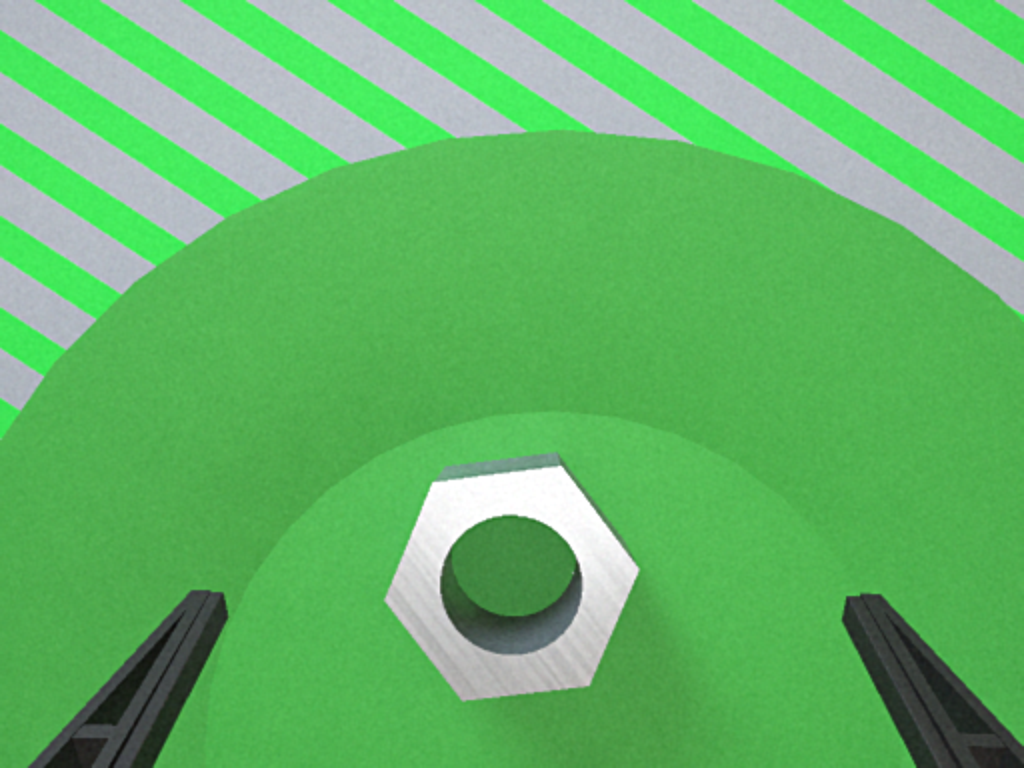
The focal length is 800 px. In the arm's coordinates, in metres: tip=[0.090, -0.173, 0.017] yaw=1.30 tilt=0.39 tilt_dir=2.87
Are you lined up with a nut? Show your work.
Nut: at (493, 639)
Spot straight below the gripper: (531, 516)
Gap right in the picture ≈ -0.007 m
Gap up in the picture ≈ -0.020 m
Picture right, in the arm's axes = (cos(yaw), sin(yaw)) = (cos(1.30), sin(1.30)) = (0.267, 0.964)
Picture up, in the arm's axes = (-sin(yaw), cos(yaw)) = (-0.964, 0.267)
Move = gap right × picture right + gap up × picture up = -0.007 × (0.267, 0.964) + (-0.020) × (-0.964, 0.267) = (0.017, -0.012) m
Goal = tip + move = (0.090, -0.173) + (0.017, -0.012) = (0.107, -0.185) m
Length of the move = √(0.017² + (-0.012)²) = 0.021 m
Lined up (within 0.02 m)? 0.021 ≥ 0.02, so no
